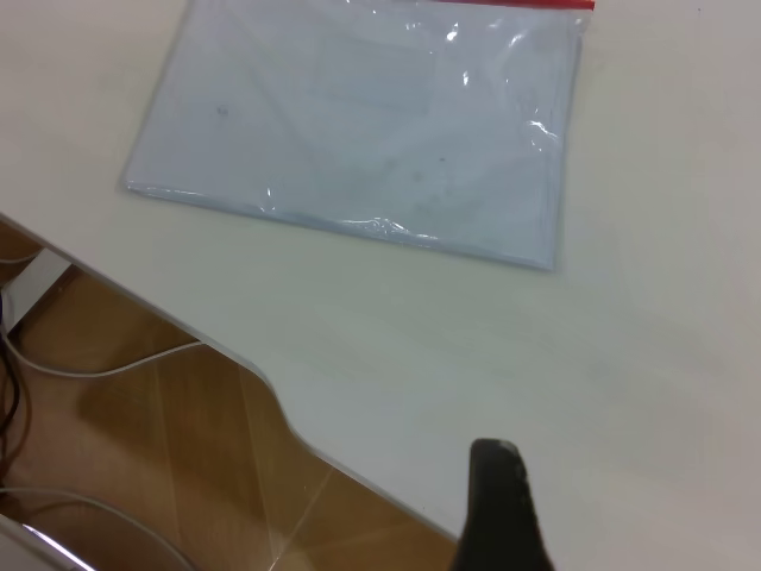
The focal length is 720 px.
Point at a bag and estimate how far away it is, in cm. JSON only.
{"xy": [370, 120], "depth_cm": 55.3}
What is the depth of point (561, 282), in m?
0.505
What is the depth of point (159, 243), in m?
0.504
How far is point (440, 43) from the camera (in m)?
0.586
